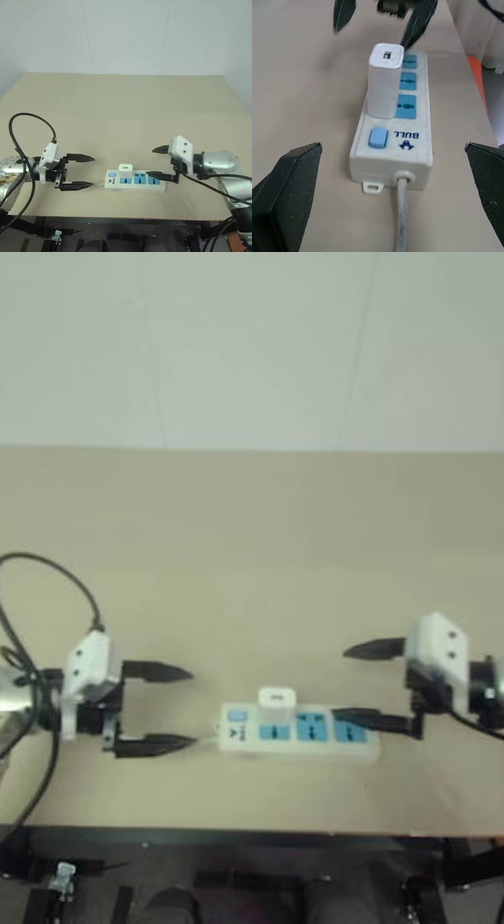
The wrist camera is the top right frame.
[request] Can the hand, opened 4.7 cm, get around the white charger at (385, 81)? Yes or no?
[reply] Yes
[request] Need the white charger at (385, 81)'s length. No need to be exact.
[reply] It comes to about 6 cm.
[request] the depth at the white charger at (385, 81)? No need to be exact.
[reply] That's 15 cm.
